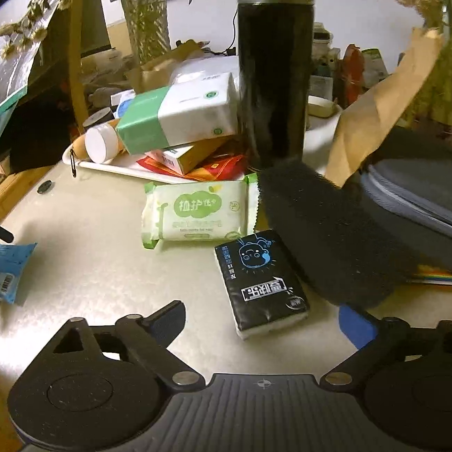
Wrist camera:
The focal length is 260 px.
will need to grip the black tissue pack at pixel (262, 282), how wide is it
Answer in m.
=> Roughly 0.05 metres.
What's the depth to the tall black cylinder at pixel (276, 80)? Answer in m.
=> Roughly 0.19 metres.
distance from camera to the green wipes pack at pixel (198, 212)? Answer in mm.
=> Roughly 220 millimetres.
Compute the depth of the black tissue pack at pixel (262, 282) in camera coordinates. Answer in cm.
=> Roughly 18 centimetres.
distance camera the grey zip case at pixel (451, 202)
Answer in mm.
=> Roughly 151 millimetres.
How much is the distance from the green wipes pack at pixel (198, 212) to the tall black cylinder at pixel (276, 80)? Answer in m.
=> Roughly 0.13 metres.
